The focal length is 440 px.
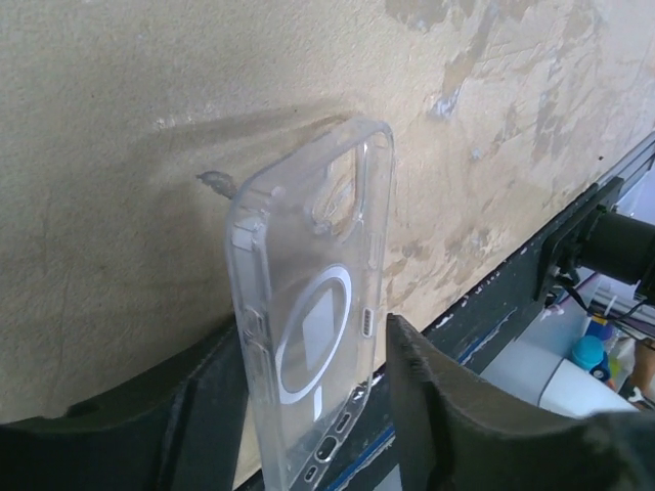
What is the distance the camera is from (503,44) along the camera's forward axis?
0.657 ft

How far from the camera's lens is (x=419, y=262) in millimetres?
229

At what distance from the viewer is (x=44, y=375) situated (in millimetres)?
108

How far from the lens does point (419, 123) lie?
17.8 cm

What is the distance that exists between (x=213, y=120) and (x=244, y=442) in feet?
0.426

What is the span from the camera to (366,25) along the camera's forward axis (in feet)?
0.448

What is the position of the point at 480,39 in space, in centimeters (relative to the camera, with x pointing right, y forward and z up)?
(6.5, 18.5, 8.8)

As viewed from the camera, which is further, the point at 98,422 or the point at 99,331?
the point at 99,331

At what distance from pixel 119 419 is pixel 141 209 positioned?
5.8cm

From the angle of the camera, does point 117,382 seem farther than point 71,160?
Yes

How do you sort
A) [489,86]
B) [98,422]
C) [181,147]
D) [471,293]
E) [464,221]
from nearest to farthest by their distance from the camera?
[98,422], [181,147], [489,86], [464,221], [471,293]

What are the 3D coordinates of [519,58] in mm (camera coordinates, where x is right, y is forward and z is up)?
(97, 218, 94)

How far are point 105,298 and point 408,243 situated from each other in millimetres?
139

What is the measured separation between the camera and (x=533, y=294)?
413 mm

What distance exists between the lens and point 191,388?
0.086m

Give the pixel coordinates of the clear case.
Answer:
(311, 307)

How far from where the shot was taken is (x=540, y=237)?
0.370 m

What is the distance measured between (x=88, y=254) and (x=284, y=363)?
3.38 inches
